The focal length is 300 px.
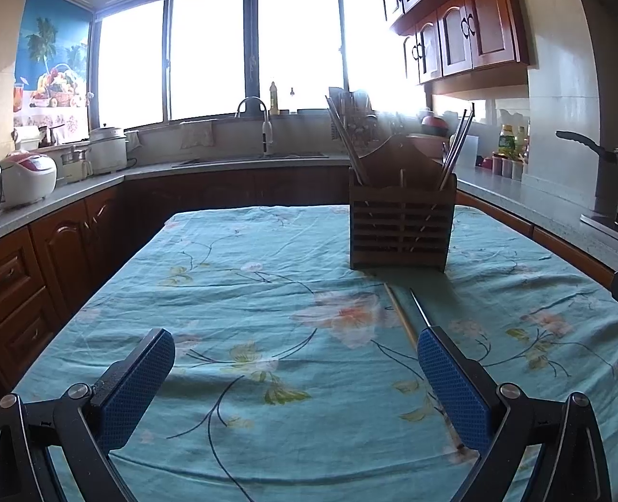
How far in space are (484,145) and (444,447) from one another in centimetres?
166.8

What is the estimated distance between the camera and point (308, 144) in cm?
176.8

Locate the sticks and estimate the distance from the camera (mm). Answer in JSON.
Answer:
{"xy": [399, 313], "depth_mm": 300}

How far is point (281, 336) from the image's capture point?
0.891 feet

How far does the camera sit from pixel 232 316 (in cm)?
30.2

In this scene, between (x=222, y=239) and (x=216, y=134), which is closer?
(x=222, y=239)

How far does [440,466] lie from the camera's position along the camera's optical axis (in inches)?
5.38

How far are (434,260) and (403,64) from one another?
6.058ft

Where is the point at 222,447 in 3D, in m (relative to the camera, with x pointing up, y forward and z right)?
(-0.129, 0.156, -0.054)

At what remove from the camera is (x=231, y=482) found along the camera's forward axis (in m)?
0.132

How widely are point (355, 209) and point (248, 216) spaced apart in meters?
0.327

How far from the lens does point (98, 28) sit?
1.408 meters

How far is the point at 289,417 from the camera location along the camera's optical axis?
18.5cm

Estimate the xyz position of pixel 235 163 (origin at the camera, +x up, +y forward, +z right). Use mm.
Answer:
(411, 1313, -340)

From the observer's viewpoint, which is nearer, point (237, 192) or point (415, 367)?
point (415, 367)

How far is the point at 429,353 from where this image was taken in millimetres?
102

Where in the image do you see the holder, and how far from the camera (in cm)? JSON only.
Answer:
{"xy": [401, 229], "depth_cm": 37.8}

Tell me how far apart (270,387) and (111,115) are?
2454 millimetres
